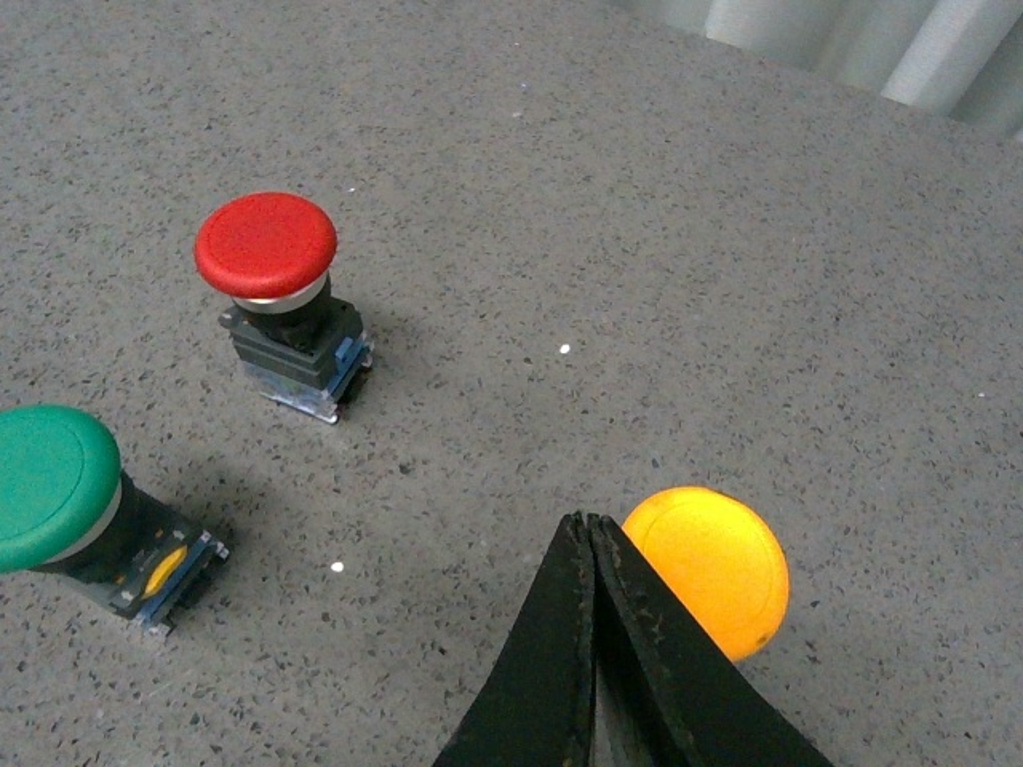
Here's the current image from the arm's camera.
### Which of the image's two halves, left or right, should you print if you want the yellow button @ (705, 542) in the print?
Right

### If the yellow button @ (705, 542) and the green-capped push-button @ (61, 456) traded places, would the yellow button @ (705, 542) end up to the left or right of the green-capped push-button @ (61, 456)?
Left

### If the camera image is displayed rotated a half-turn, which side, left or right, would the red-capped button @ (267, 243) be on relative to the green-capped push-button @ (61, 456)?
Left

